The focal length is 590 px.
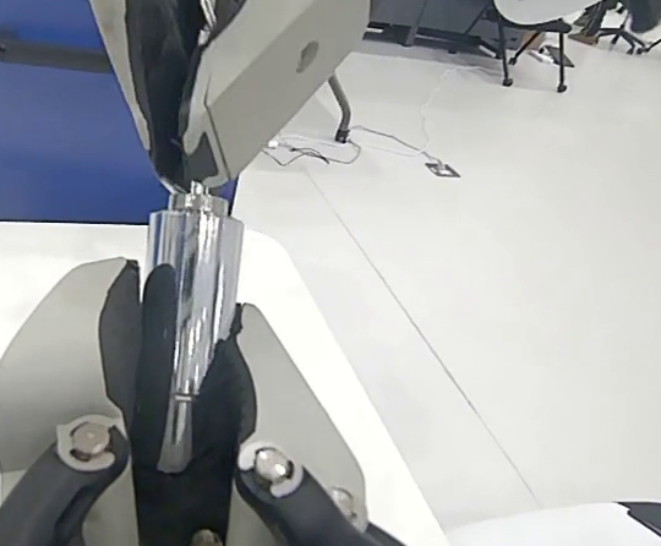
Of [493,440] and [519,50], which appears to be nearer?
[493,440]

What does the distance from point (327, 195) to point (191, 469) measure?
2.218 metres

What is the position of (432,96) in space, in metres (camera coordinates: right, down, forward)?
(0.575, -1.024, 3.708)

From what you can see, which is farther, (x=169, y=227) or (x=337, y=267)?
(x=337, y=267)

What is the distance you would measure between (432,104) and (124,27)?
3612 millimetres

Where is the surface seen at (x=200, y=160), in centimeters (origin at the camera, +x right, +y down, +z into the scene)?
(-2.2, -1.9, 10.1)

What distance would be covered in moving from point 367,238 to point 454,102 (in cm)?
187.7

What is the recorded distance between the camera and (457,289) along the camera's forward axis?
6.507 ft

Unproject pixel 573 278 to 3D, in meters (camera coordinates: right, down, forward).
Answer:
(0.824, 0.024, 2.264)

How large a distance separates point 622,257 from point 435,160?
2.768 feet

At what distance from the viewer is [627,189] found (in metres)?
3.178

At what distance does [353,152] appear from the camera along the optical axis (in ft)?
8.836

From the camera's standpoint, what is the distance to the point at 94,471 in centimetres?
8.0

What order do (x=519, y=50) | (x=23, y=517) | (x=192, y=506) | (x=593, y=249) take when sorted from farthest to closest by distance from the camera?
1. (x=519, y=50)
2. (x=593, y=249)
3. (x=192, y=506)
4. (x=23, y=517)

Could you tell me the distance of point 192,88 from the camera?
0.098m

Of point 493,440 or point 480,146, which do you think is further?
point 480,146

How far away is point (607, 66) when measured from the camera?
5581 millimetres

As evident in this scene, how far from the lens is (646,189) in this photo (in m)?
3.241

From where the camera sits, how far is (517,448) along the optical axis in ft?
4.788

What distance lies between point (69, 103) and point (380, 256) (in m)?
1.506

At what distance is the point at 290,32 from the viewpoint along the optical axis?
0.103 metres

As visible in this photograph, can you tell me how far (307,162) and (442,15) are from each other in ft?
8.795

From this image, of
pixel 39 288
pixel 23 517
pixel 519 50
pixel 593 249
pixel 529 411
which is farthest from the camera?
pixel 519 50
